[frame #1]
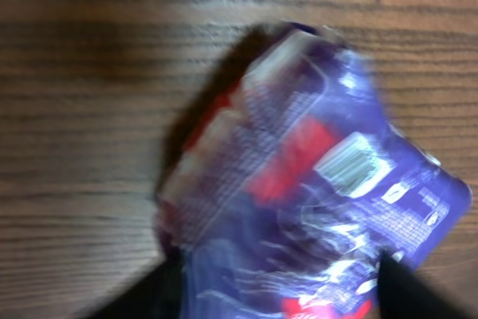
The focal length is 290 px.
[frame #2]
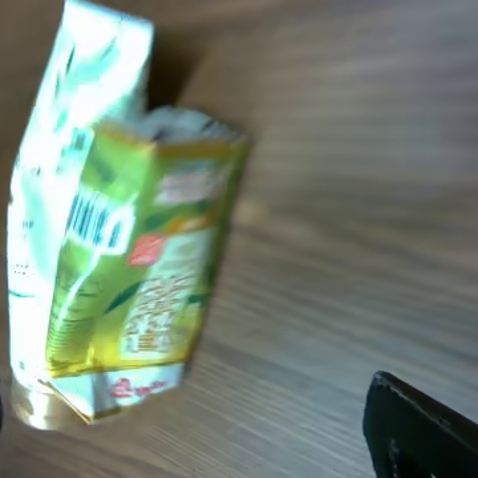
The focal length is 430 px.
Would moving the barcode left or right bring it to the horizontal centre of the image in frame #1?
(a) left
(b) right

a

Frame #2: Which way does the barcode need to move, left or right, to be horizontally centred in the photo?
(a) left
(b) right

b

